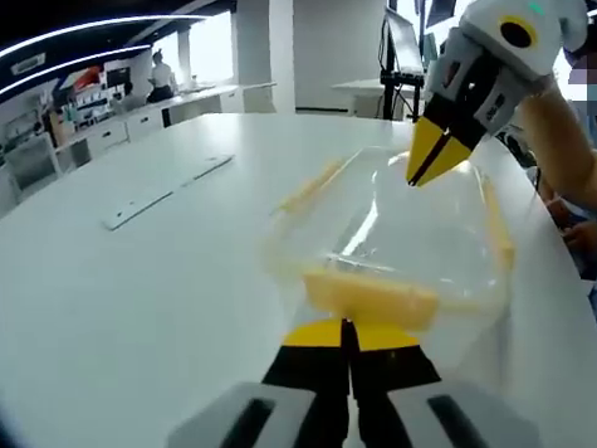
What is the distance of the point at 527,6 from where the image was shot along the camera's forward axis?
0.239 feet

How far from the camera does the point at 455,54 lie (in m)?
0.145

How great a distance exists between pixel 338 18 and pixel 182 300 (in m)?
5.426

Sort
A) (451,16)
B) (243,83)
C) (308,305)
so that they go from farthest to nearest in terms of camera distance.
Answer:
(243,83), (451,16), (308,305)

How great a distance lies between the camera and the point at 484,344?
0.143 m

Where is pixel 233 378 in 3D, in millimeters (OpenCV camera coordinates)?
(-48, 104, 155)

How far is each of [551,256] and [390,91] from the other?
891mm

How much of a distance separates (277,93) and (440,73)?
4.564 metres

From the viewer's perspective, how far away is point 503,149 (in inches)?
19.21

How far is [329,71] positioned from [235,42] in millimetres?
2049

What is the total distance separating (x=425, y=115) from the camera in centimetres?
16.6

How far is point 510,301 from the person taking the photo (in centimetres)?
16.5

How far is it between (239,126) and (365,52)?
176.25 inches

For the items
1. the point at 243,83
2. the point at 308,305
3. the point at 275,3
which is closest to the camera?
the point at 308,305

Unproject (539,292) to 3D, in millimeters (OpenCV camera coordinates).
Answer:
(213, 73, 161)

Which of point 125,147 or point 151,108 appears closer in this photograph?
point 125,147

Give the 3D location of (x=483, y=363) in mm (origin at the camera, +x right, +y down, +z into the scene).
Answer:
(119, 102, 131)

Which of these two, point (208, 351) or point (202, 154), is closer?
point (208, 351)

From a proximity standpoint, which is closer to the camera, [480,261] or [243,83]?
[480,261]

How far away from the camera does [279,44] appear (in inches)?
151.64

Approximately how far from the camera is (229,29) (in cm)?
430.1

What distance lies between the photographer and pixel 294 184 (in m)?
0.398

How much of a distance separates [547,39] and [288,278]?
0.925 feet
